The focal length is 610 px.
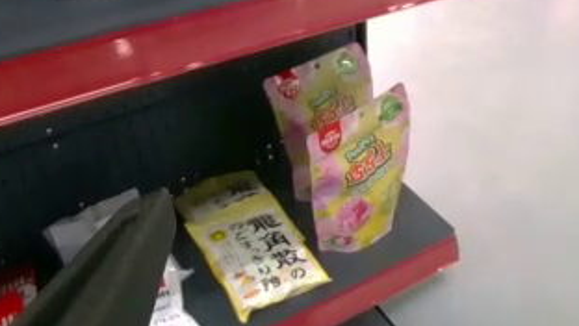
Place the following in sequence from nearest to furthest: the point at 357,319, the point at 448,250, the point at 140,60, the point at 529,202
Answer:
the point at 140,60
the point at 448,250
the point at 357,319
the point at 529,202

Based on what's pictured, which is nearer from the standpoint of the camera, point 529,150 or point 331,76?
point 331,76

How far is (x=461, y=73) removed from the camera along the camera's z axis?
6.959 ft

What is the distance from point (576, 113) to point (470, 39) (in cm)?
55.9

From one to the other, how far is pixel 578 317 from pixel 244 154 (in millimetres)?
850

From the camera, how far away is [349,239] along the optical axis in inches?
32.38

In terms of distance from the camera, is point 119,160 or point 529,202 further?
point 529,202

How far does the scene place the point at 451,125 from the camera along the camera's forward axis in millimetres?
1897

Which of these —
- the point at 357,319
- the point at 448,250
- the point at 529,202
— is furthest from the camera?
the point at 529,202

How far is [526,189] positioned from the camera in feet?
5.347

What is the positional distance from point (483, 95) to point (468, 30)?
17.45 inches

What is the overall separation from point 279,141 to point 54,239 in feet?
1.194

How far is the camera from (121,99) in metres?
0.864

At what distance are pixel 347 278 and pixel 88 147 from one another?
1.288 ft

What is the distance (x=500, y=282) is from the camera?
138.7cm

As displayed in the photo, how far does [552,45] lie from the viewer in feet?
7.254

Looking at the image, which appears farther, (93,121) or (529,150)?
(529,150)

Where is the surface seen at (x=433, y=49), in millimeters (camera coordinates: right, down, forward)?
(529, -413, 2260)

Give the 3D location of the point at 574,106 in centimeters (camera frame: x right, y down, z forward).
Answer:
(91.3, -18.2, 191.2)

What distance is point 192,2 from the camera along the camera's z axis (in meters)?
0.479

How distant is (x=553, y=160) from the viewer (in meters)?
1.716

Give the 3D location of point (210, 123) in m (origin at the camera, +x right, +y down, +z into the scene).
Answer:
(-0.114, -0.056, 0.939)

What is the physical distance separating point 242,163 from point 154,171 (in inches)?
5.43
